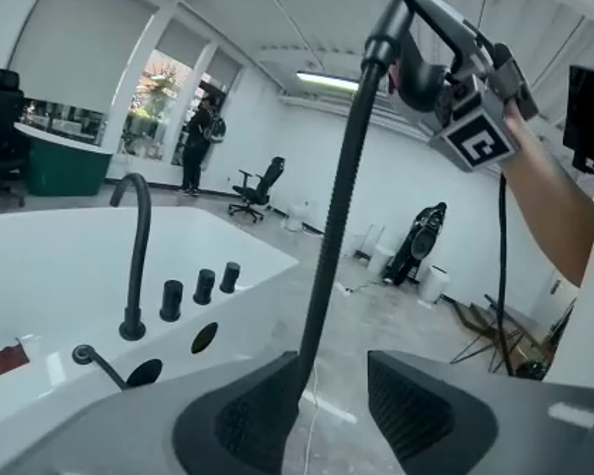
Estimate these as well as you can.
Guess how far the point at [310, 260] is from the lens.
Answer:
9.4 ft
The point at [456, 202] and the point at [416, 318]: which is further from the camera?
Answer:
The point at [456, 202]
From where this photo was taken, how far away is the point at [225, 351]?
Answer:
2.3 ft
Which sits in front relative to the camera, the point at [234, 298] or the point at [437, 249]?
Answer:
The point at [234, 298]
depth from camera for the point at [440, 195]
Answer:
10.7 ft
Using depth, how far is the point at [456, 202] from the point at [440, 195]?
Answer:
1.0 ft
